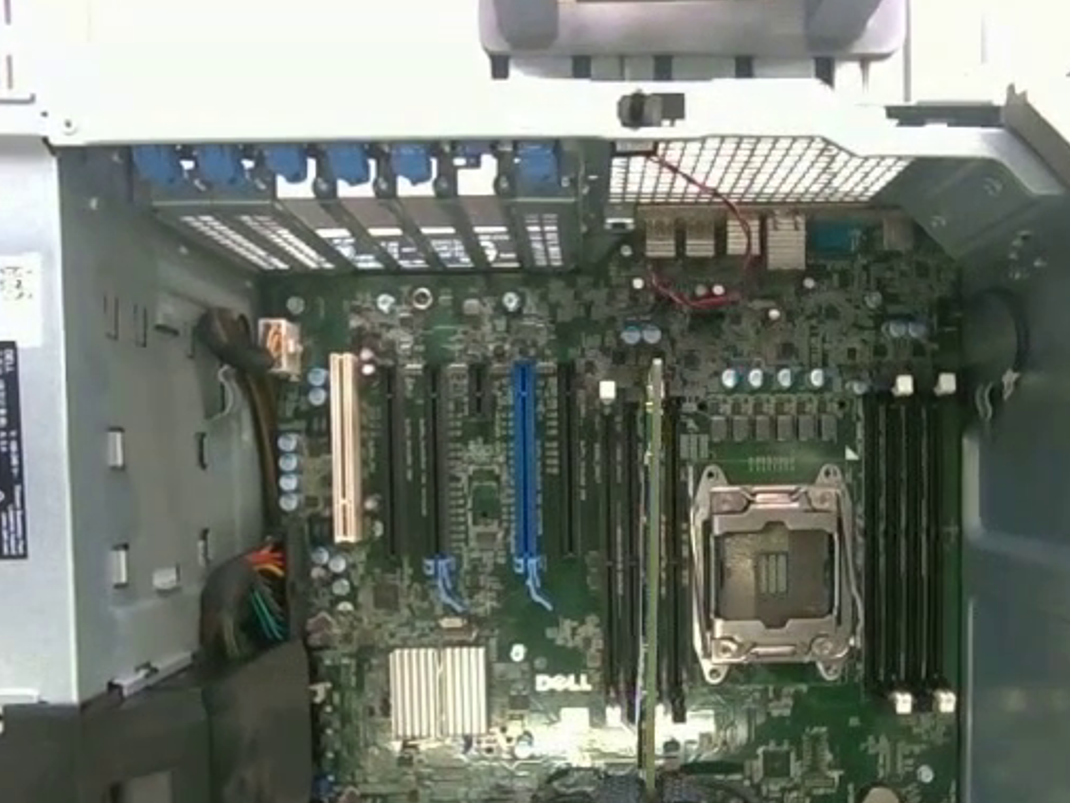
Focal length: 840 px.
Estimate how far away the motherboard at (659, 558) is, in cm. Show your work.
Actual size ≈ 31.1 cm
Opposite edges: (306, 586), (957, 535)
Size in the image = sqrt((957 - 306)^2 + (586 - 535)^2) = 653 px
Depth = focal length * actual size / size in the image = 840 * 31.1 / 653 = 40.0 cm
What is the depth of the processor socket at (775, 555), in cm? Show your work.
Actual size ≈ 8.4 cm
Opposite edges: (774, 486), (778, 664)
Size in the image = sqrt((778 - 774)^2 + (664 - 486)^2) = 178 px
Depth = focal length * actual size / size in the image = 840 * 8.4 / 178 = 39.6 cm
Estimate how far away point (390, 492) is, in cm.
38.7
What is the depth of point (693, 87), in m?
0.241
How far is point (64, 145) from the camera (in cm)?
23.7
